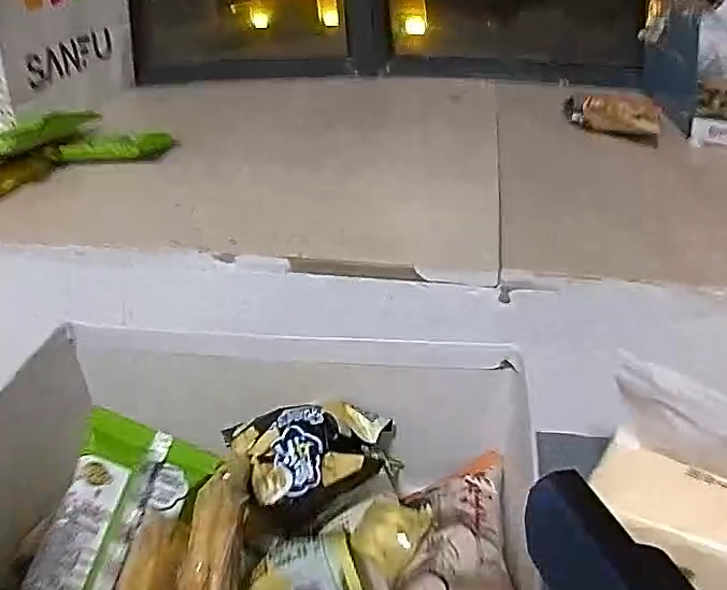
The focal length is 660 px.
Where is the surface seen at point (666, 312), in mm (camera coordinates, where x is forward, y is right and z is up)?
(397, 198, -11)

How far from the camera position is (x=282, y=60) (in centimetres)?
91.6

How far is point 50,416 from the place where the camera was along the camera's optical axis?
1.219 feet

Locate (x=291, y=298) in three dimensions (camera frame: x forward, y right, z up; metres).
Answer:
(0.444, -0.048, -0.002)

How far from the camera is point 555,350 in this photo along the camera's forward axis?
427 mm

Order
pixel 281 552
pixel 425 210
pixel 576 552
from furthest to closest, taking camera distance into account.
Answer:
pixel 425 210, pixel 281 552, pixel 576 552

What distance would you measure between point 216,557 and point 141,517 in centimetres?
8.1

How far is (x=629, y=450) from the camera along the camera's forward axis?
0.333 meters

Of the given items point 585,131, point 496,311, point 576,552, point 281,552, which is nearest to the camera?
point 576,552

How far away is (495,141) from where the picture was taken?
24.82 inches

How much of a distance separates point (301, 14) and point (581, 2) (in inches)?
15.50

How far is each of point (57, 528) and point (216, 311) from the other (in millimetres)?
203

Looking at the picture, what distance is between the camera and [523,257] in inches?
16.88

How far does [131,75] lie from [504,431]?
0.823 m

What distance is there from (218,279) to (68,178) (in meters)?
0.260

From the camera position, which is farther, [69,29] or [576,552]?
[69,29]

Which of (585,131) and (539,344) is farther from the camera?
(585,131)

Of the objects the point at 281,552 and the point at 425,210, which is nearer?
the point at 281,552

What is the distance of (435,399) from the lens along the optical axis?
1.235 feet

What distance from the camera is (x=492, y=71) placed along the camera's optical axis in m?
0.857

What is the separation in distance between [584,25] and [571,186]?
1.340 ft

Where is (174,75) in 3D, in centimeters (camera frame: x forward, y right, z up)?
(95.3, -28.4, 34.1)

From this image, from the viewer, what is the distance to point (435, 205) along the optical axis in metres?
0.502
